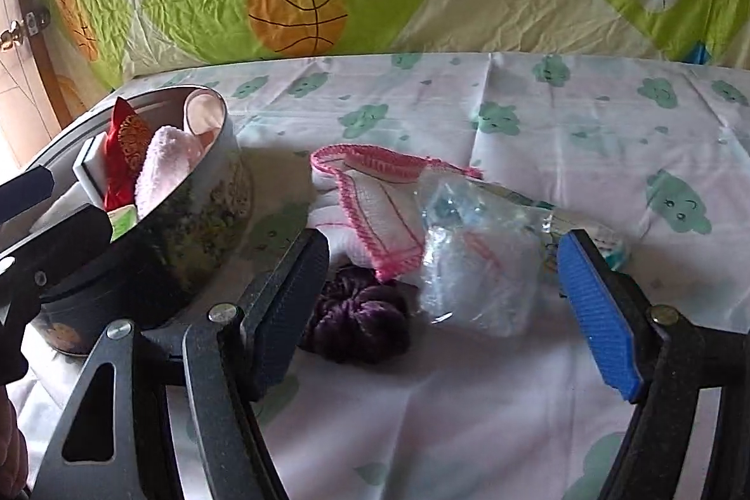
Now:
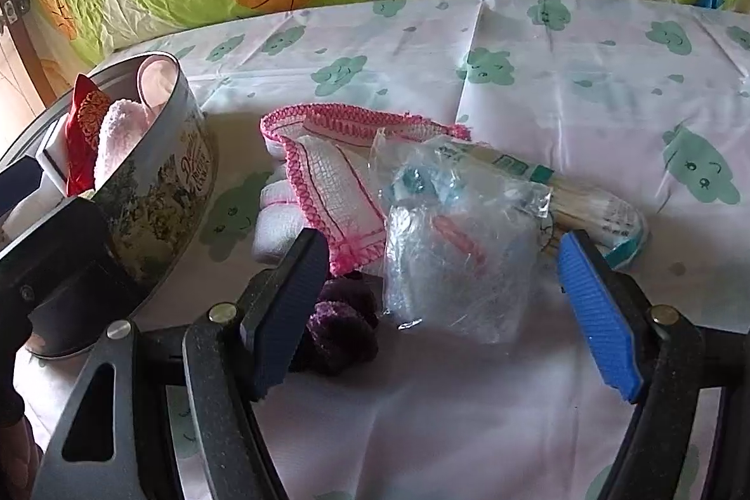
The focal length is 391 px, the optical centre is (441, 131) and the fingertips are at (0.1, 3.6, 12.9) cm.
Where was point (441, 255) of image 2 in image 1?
[469, 260]
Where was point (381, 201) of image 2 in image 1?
[420, 222]
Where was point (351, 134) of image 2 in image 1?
[384, 171]
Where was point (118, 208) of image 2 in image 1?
[175, 221]
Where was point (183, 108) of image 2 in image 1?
[230, 140]
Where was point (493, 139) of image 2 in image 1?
[503, 180]
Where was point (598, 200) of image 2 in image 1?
[588, 227]
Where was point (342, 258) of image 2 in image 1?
[385, 267]
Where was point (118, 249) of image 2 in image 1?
[171, 258]
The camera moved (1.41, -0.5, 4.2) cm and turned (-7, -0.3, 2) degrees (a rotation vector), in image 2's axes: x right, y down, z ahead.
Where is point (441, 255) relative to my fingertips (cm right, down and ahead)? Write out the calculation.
Match in image 1: (469, 260)
Lens distortion: small
With the camera's turn undone = (469, 260) rotated by (7, 0.3, -2) degrees = (474, 208)
Parallax in y = 208 - 255 = -47 px
Pixels from centre = 208 - 131 = 77 px
Depth = (focal length * move down - pixels from centre * move ahead) / parallax = (391 * (-0.5) - 77 * 4.2) / (-47) = (-195.5 - 323.4) / (-47) = -518.9 / (-47) = 11.0 cm
Right of the camera = (x - centre x) * depth / focal length = (441 - 441) * 11.0 / 391 = 0.0 cm
Down from the camera = (y - centre y) * depth / focal length = (255 - 131) * 11.0 / 391 = 3.5 cm
Offset = (right, down, depth) - fingertips = (0.0, 3.5, 11.0) - (0.1, 3.6, 12.9) = (-0.1, -0.1, -1.9) cm
Between the fingers? yes
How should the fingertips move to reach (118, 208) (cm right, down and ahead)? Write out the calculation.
Match in image 1: (175, 221)
Lens distortion: too large to triangulate
Depth: about 14.1 cm
Right of the camera: about -16.0 cm
Down from the camera: about 3.8 cm
Offset = (right, down, depth) - fingertips = (-16.0, 3.8, 14.1) - (0.1, 3.6, 12.9) = (-16.1, 0.2, 1.2) cm
Between the fingers? no
